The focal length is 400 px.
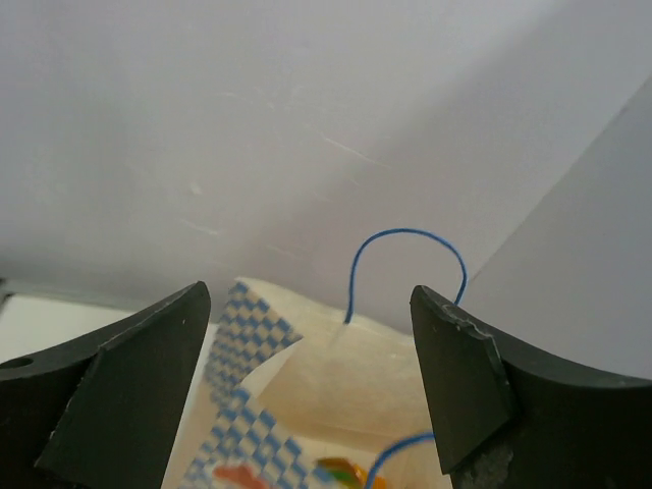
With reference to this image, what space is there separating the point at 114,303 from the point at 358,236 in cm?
37.3

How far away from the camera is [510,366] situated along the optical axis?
0.249 feet

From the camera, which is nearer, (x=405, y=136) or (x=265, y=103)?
(x=265, y=103)

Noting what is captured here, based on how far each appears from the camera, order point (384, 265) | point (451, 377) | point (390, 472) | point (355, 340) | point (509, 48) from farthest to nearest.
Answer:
1. point (384, 265)
2. point (390, 472)
3. point (509, 48)
4. point (355, 340)
5. point (451, 377)

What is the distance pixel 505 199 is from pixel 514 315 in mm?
185

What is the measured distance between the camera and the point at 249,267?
1.984ft

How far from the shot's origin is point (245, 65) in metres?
0.415

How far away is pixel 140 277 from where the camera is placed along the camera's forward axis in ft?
1.905

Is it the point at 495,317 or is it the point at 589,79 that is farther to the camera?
the point at 495,317

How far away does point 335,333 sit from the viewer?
36.9cm

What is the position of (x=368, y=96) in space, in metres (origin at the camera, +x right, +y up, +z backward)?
(0.049, 0.179, -0.460)

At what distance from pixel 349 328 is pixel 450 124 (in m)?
0.302

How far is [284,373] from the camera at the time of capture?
40.3 cm

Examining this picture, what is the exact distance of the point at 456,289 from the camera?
2.414ft

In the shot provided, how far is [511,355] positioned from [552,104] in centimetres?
54.0

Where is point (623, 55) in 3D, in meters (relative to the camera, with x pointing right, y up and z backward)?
(0.364, 0.238, -0.482)

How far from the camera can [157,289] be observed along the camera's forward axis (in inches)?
23.68
